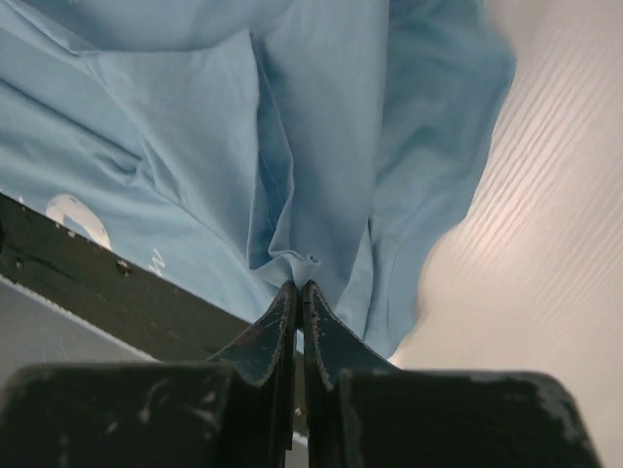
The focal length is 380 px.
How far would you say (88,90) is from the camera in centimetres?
29.8

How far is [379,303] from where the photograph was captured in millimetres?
293

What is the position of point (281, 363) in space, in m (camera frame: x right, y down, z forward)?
(-0.006, 0.025, 0.075)

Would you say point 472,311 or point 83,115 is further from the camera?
point 83,115

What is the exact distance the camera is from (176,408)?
1.23 inches

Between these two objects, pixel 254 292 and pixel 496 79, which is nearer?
pixel 496 79

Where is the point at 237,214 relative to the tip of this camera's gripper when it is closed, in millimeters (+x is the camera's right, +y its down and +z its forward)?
(-42, -34, 88)

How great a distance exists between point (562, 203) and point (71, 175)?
0.393 metres

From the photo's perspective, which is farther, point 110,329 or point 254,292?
point 110,329

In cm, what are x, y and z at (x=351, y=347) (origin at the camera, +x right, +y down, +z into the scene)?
(0.9, 2.5, 8.5)

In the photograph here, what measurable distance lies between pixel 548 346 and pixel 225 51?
0.976ft

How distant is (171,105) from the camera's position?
24.2 centimetres

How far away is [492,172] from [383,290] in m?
0.112

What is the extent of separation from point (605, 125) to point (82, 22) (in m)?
0.342

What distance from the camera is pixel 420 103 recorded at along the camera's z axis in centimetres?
22.5

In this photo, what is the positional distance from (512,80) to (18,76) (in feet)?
1.239

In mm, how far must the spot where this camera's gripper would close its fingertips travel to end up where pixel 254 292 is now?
190

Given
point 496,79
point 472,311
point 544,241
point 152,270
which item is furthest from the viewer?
point 152,270

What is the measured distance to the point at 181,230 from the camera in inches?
13.06

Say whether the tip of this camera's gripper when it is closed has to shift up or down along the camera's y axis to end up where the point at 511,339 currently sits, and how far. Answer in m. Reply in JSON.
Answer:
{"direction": "down", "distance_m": 0.055}

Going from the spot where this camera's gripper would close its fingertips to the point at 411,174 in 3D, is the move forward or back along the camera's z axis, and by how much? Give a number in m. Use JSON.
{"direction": "forward", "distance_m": 0.094}

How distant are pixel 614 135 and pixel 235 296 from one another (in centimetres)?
29.1

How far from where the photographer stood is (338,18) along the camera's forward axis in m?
0.209

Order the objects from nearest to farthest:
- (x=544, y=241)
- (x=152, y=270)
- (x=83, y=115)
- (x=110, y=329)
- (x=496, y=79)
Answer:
(x=496, y=79), (x=544, y=241), (x=83, y=115), (x=152, y=270), (x=110, y=329)

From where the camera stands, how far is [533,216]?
236 mm

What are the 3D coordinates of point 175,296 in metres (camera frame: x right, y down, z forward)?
(-0.133, 0.058, 0.373)

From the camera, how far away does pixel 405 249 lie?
0.269 m
